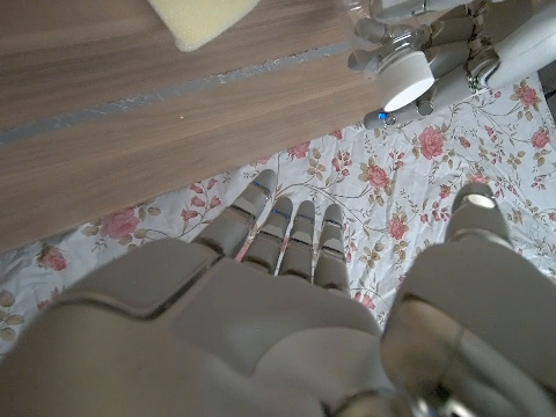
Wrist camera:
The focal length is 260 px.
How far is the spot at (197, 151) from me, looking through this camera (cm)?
43.0 cm.
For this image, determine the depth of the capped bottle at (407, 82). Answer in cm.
15.9 cm.
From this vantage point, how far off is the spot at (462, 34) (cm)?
18.4 cm.
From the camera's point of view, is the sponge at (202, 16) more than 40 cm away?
No.
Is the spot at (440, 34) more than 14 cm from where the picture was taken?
Yes.
